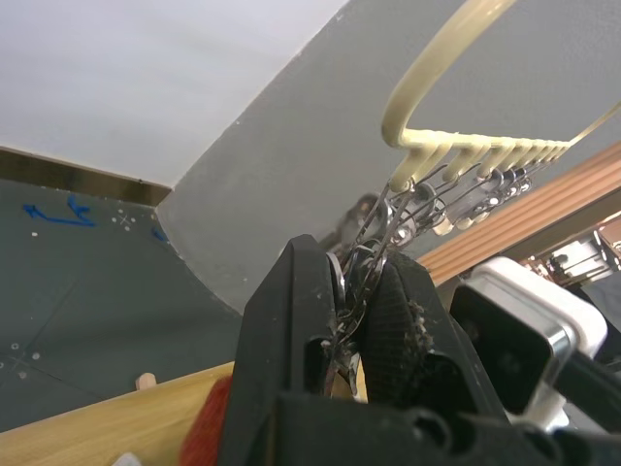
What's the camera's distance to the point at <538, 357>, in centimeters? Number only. 12.4
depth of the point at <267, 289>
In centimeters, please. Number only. 7.4
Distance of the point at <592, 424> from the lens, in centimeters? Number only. 12.9
